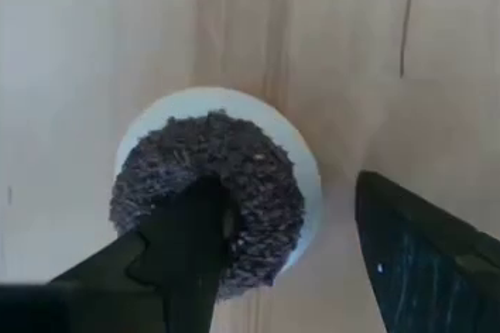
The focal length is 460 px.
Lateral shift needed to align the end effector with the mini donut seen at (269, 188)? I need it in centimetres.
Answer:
Left by 0.8 centimetres
